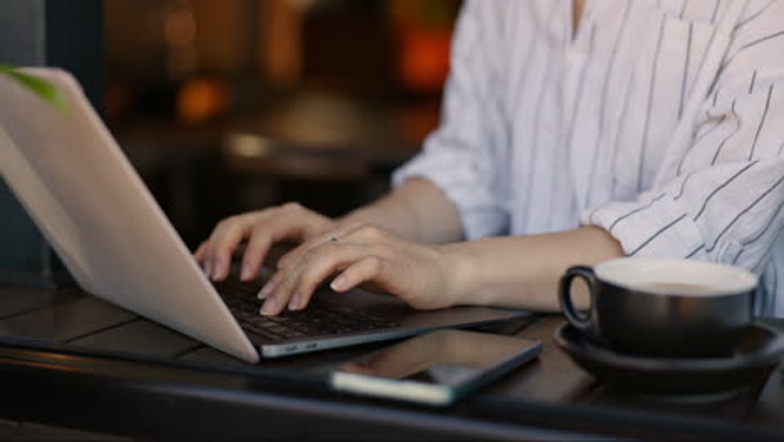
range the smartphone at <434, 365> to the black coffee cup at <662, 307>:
14.5cm.
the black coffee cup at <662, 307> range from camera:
88.7cm.
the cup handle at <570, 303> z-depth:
94.8cm.
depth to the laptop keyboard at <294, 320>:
104.4cm.
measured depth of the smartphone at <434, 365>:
93.7cm.
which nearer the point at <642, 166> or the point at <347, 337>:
The point at <347, 337>.
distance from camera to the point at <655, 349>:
89.7cm.
